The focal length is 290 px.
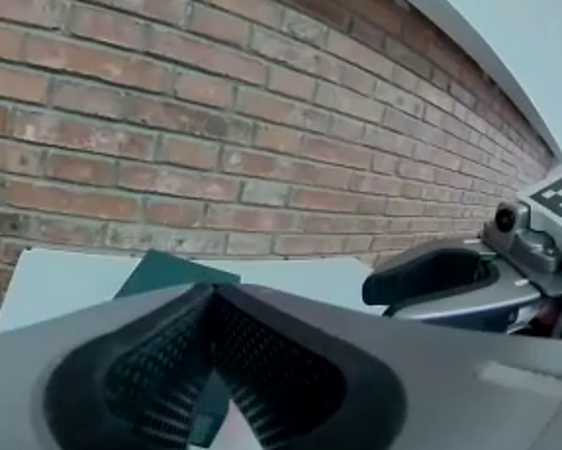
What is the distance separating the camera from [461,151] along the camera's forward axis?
1055 mm

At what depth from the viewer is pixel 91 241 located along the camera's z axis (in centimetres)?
46.3

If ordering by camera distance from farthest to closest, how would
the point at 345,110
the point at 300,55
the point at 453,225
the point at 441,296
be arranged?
the point at 453,225, the point at 345,110, the point at 300,55, the point at 441,296

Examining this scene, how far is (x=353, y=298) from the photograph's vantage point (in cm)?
69.2

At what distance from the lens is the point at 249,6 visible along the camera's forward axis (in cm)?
43.0

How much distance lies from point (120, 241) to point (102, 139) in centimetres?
19.4

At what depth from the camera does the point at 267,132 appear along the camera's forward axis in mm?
562

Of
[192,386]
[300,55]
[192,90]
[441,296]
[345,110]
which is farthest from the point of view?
[345,110]

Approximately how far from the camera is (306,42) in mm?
524

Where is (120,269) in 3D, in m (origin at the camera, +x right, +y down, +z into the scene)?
(-0.275, 0.090, 0.481)

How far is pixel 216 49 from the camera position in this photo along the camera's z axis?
1.424 feet

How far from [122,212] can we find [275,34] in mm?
437

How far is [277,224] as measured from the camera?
2.230 feet

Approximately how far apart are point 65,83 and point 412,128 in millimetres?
862

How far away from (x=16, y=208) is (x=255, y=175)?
44.6cm

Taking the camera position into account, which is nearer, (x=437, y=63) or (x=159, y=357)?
(x=159, y=357)

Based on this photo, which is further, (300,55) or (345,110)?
(345,110)

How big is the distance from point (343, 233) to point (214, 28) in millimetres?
606

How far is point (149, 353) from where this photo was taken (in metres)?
0.07

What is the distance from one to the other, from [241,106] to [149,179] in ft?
0.70

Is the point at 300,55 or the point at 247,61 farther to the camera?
the point at 300,55

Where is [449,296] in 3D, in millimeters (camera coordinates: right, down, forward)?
(108, 49, 192)

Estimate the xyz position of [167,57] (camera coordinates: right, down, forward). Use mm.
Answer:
(-175, -266, 396)
